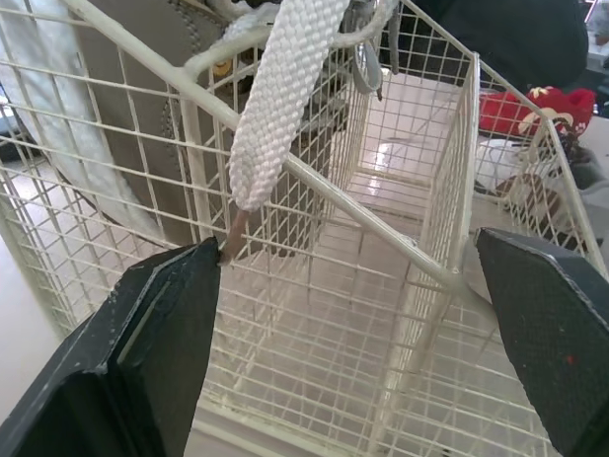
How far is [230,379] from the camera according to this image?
194mm

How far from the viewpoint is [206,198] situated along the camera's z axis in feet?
0.450

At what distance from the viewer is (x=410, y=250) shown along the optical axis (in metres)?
0.099

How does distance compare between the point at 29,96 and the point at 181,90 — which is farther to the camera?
the point at 29,96

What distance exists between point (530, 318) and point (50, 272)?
20.4 centimetres

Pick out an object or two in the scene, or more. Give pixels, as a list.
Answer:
- lace (275, 98)

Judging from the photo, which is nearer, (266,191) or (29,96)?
(266,191)

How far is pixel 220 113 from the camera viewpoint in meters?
0.091

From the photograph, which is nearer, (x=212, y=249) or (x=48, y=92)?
(x=212, y=249)

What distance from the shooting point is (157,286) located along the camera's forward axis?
6.8cm

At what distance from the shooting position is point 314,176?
90 mm

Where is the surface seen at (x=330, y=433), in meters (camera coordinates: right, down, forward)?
(0.012, 0.097, 0.184)

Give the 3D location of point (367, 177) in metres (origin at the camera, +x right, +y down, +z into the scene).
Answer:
(0.068, -0.055, 0.418)

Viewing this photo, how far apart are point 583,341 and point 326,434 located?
0.495 ft

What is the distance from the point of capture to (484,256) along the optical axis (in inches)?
3.73

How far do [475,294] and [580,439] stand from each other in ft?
0.138

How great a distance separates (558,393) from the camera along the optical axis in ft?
0.219

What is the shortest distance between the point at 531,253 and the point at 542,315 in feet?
0.040
